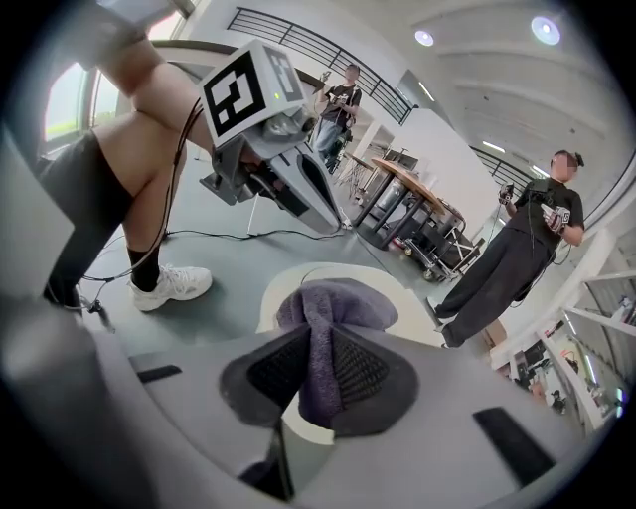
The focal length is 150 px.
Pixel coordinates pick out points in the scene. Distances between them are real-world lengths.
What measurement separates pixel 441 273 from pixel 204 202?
2.55 meters

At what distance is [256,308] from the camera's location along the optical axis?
500 mm

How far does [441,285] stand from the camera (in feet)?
5.99

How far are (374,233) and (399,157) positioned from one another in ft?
10.50

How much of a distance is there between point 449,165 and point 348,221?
3.44 meters

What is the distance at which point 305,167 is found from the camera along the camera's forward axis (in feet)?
0.52

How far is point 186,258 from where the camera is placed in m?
0.48

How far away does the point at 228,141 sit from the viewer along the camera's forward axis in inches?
3.62

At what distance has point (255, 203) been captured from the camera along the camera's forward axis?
1.05m

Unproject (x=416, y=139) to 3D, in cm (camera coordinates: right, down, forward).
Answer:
(282.4, -320.3, 332.1)

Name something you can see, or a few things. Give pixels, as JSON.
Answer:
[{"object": "cloth", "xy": [333, 304]}, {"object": "lid", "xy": [411, 321]}]

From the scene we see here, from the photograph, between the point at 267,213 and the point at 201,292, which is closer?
the point at 201,292

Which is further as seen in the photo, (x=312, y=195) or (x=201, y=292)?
(x=201, y=292)

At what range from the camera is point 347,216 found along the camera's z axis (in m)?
1.89

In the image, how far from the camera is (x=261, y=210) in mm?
1021

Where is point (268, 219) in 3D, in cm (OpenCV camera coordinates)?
(-34.7, -20.6, 97.6)

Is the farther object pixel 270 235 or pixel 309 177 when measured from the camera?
pixel 270 235

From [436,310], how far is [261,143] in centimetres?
161.0
